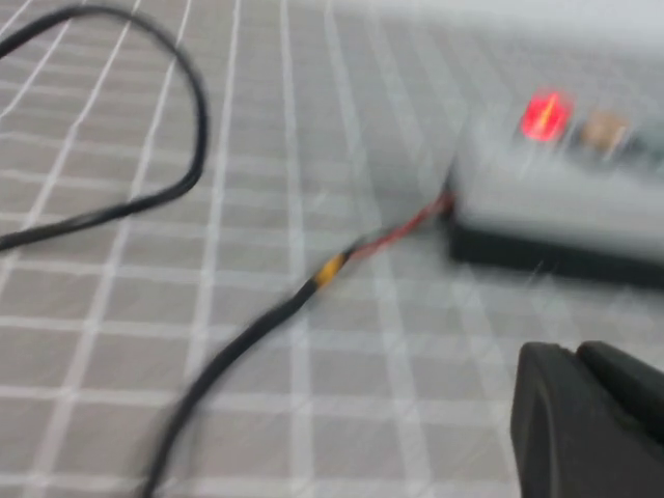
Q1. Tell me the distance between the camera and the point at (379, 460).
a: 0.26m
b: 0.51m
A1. a

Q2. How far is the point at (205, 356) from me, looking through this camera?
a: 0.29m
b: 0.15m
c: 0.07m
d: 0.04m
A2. a

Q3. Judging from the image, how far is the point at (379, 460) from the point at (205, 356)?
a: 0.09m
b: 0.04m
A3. a

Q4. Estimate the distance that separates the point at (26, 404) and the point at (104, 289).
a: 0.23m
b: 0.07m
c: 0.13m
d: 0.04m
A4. b

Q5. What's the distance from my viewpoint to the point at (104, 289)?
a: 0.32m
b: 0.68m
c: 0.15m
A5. a

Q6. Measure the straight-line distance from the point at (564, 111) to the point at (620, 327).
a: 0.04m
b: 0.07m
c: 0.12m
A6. c

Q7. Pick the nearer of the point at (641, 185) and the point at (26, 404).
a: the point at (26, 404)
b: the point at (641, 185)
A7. a

